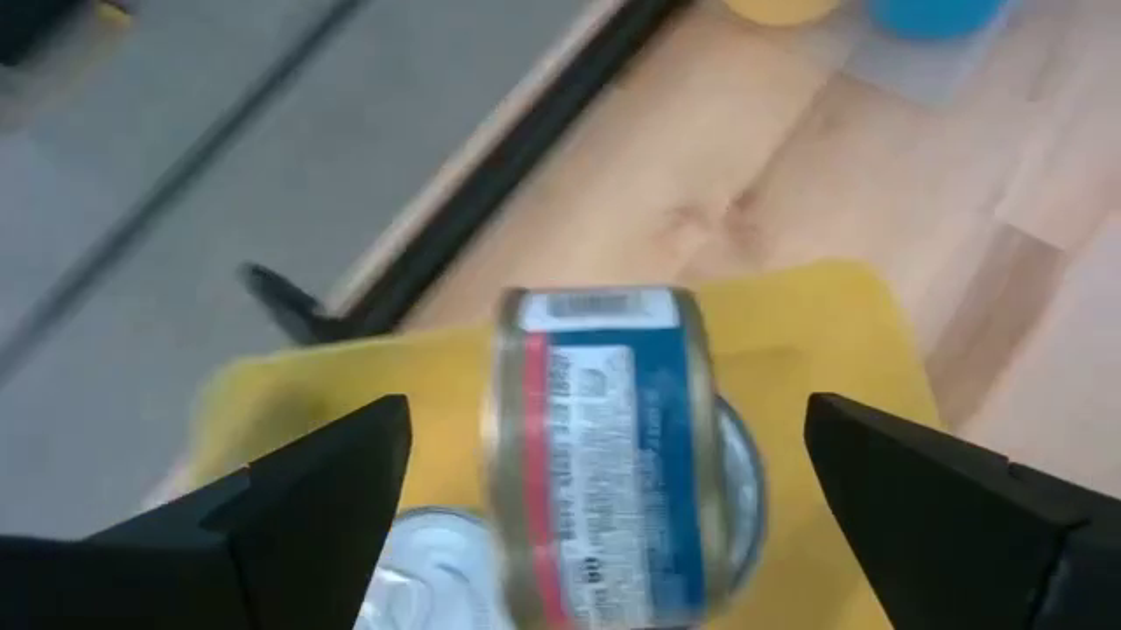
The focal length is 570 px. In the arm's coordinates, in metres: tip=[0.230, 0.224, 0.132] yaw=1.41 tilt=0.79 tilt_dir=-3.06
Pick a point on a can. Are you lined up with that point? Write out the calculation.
Can: at (608, 473)
Spot straight below the gripper: (617, 418)
Offset right in the picture ≈ 0.000 m
Offset up in the picture ≈ -0.011 m
Picture right, in the arm's axes = (cos(yaw), sin(yaw)) = (cos(1.41), sin(1.41)) = (0.160, 0.987)
Picture up, in the arm's axes = (-sin(yaw), cos(yaw)) = (-0.987, 0.160)
Move = offset right × picture right + offset up × picture up = 0.000 × (0.160, 0.987) + (-0.011) × (-0.987, 0.160) = (0.011, -0.002) m
New position = tip + move = (0.230, 0.224) + (0.011, -0.002) = (0.241, 0.222) m
Distance to move = √(0.011² + (-0.002)²) = 0.011 m
Lined up (within 0.02 m)? 0.011 < 0.02, so yes
